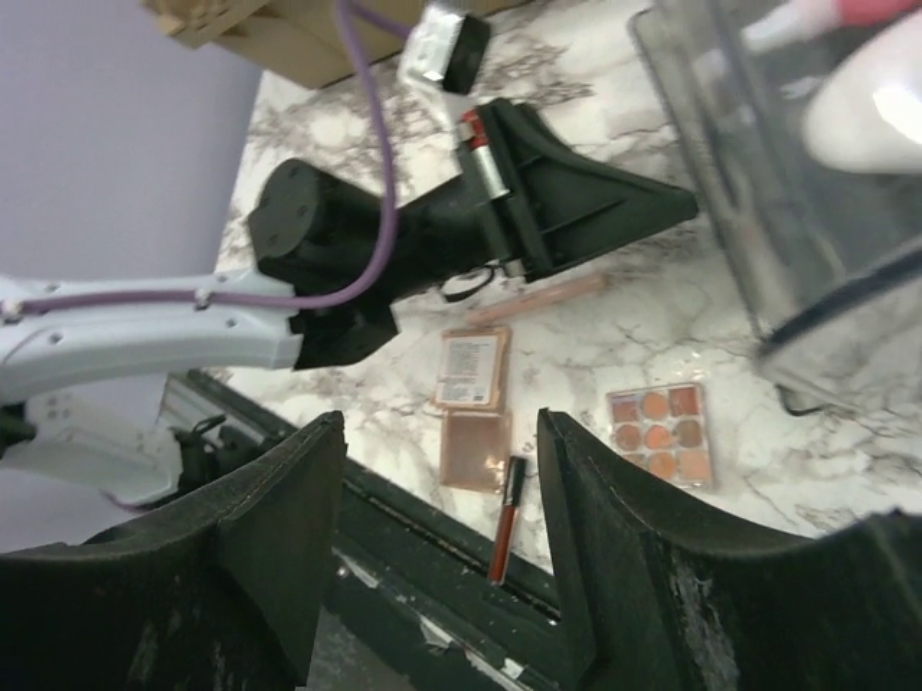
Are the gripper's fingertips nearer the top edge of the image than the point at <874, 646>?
Yes
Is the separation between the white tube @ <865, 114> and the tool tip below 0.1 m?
No
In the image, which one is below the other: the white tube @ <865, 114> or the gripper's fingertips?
The gripper's fingertips
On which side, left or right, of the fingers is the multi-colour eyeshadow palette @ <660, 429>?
Right
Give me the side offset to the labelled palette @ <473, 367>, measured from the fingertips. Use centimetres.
Right 1.3 cm
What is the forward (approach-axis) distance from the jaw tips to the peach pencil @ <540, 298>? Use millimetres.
247 mm
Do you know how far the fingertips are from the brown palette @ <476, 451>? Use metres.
0.335 m
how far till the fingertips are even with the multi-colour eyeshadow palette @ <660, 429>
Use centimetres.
12.6 cm
